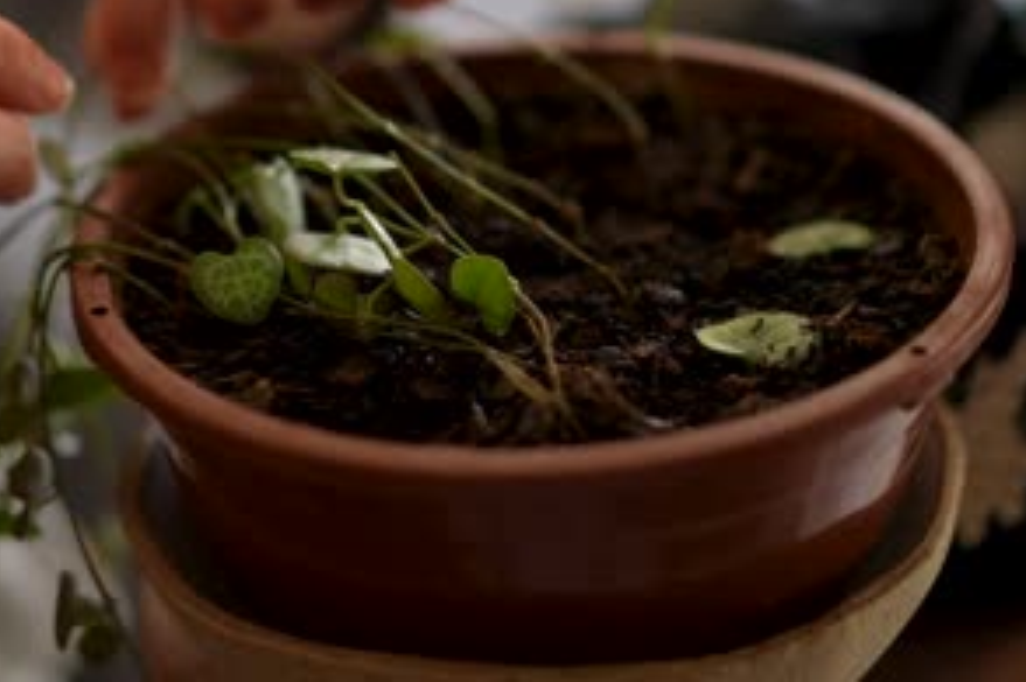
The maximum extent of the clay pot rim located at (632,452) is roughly 189 millimeters.
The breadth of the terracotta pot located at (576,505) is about 176 millimeters.
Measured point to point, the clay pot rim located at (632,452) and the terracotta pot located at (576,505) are 16 millimeters apart.
